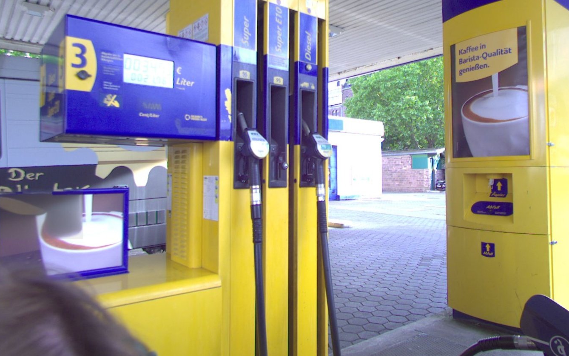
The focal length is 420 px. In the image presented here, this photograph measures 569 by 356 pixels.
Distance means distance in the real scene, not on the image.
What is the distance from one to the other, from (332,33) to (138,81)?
0.95 meters

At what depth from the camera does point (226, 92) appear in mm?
1424

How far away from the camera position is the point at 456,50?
3667 millimetres

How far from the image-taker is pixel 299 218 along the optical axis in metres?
10.7

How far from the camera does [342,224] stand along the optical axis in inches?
441

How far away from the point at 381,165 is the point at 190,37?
2476cm

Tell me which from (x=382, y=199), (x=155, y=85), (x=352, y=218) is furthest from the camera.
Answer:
(x=382, y=199)

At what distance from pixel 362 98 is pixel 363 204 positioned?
2150 centimetres

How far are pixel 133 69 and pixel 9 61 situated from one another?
4.33m

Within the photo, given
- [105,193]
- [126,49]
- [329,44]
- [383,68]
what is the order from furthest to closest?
1. [383,68]
2. [105,193]
3. [329,44]
4. [126,49]

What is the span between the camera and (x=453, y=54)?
3.71m

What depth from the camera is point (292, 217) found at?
10552 mm

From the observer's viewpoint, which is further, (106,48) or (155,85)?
(155,85)

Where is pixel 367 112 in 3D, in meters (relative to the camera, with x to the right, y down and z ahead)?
(7.78, -5.83, 38.82)

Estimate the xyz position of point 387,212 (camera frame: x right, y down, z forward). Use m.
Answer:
(4.01, 1.28, 16.29)

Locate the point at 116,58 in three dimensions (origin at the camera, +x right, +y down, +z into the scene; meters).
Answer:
(-0.48, -0.33, 1.21)

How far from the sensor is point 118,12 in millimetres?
1250

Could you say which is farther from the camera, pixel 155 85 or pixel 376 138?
pixel 376 138

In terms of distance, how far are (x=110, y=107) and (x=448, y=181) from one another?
10.7ft

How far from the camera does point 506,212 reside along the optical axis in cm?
1689

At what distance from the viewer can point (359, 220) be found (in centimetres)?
1298

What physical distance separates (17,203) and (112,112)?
403 centimetres

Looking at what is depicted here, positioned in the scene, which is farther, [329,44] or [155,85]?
[329,44]
